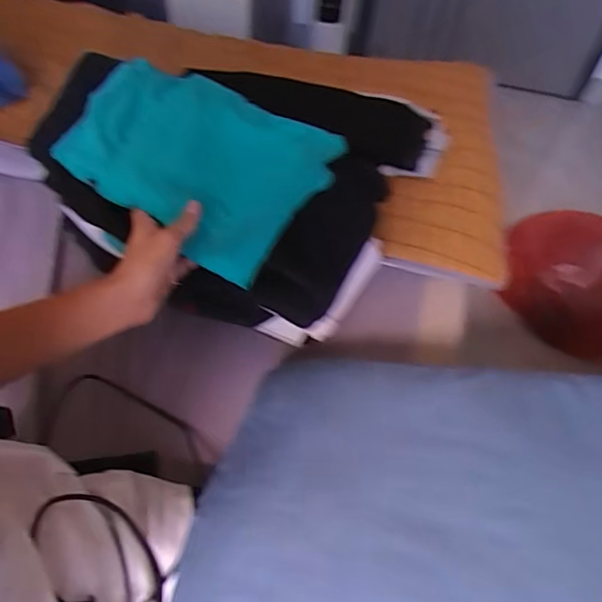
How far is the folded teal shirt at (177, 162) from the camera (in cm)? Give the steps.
Edge pixels: (102, 82), (292, 218)
Actual size ≈ 26.7 cm
Size in pixels = sqrt((292 - 102)^2 + (218 - 82)^2) = 234 px
Focal length ≈ 520 px
Depth = focal length * actual size / size in pixels = 520 * 26.7 / 234 = 59.3 cm
